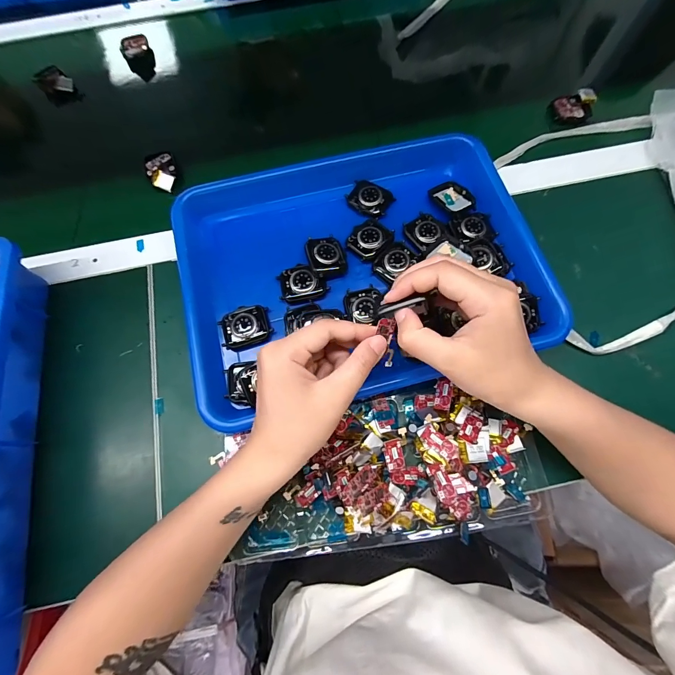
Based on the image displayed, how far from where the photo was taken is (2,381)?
278mm

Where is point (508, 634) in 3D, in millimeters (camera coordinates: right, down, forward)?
(108, 188, 216)

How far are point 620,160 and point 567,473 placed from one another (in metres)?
0.373

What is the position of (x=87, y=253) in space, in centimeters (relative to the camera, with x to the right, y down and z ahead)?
(-28.1, -9.5, 38.5)

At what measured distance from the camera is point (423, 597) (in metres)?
0.290

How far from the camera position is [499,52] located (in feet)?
2.428

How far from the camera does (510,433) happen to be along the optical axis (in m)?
0.286

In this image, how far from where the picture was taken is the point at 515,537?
1.460 ft

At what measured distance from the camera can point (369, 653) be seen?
9.59 inches

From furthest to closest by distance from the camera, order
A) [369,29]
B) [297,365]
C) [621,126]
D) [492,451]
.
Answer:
1. [369,29]
2. [621,126]
3. [492,451]
4. [297,365]

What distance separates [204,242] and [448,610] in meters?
0.376

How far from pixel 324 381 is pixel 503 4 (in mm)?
901

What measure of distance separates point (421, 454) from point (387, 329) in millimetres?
114

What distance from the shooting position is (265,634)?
36.1 centimetres

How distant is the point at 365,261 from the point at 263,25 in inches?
19.66

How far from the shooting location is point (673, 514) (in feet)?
0.795

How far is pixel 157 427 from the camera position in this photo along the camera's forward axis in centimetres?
31.6

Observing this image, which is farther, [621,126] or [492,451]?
[621,126]

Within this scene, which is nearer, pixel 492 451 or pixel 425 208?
pixel 492 451

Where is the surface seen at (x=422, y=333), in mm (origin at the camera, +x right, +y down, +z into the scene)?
(56, -3, 225)

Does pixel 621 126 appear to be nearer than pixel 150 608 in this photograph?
No

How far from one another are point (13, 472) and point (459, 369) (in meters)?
0.359

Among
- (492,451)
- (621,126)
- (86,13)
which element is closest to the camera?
(492,451)
